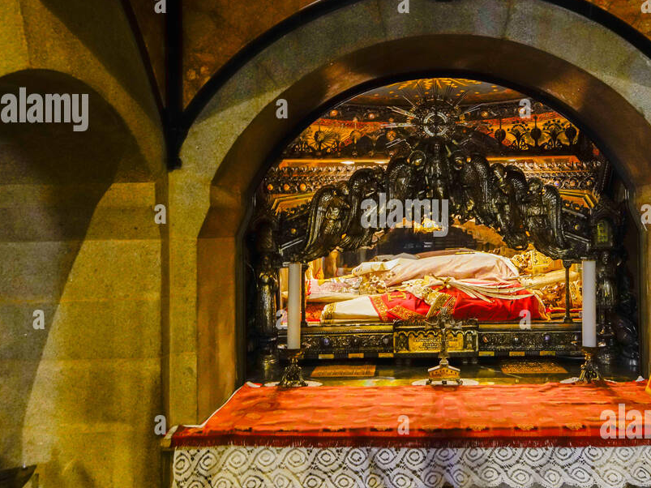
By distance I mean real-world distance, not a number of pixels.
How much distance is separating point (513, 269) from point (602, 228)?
0.74 meters

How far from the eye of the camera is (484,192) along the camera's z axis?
339 centimetres

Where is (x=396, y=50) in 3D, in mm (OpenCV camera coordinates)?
(447, -1188, 3055)

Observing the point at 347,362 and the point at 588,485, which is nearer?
the point at 588,485

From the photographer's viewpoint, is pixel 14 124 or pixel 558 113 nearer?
pixel 14 124

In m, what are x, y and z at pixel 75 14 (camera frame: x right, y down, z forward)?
(-1.05, -0.99, 2.37)

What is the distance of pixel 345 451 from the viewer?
265cm

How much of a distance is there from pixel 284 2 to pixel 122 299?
190cm

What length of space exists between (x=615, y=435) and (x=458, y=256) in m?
1.80

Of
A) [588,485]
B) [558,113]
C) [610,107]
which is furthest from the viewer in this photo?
[558,113]

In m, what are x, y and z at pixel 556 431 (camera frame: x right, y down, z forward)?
(1.22, 0.99, 2.46)

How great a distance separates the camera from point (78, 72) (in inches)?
92.7

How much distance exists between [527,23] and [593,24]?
14.6 inches

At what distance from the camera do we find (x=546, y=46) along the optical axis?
8.88ft

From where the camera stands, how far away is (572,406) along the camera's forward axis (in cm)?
272

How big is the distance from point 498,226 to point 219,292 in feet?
6.32

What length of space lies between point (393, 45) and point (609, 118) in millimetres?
1437

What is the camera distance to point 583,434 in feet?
7.96

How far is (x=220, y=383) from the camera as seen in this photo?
3.28 meters

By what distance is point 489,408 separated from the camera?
2800mm

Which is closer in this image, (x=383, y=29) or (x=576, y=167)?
(x=383, y=29)

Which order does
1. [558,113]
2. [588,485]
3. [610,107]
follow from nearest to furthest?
1. [588,485]
2. [610,107]
3. [558,113]

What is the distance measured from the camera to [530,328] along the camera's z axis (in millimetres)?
3519
